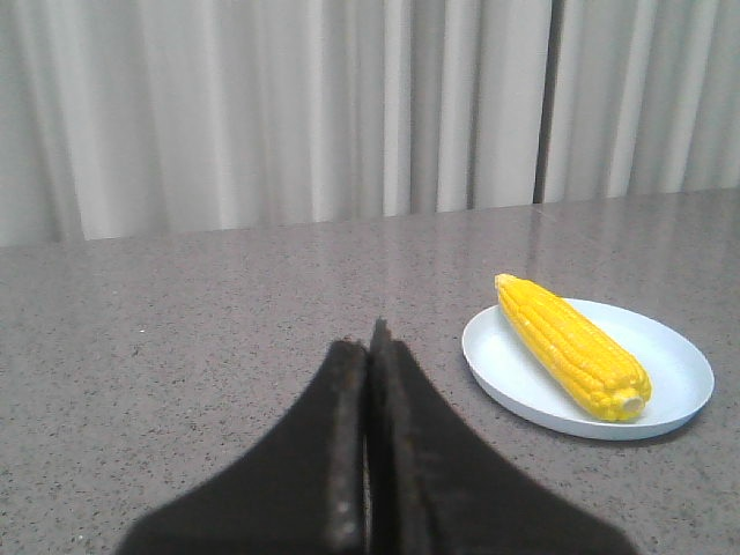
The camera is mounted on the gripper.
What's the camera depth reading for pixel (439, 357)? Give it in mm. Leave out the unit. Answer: 479
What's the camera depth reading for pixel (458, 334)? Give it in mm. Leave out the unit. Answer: 513
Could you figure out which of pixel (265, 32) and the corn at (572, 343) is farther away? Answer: pixel (265, 32)
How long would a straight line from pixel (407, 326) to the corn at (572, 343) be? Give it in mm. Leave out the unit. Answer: 160
